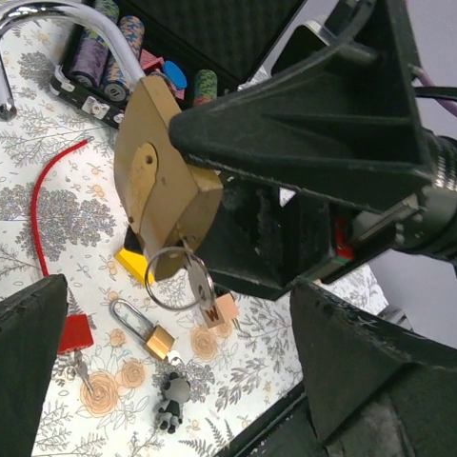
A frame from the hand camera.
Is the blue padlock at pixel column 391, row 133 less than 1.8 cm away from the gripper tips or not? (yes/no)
Not in the image

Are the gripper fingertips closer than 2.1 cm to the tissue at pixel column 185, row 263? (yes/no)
Not in this picture

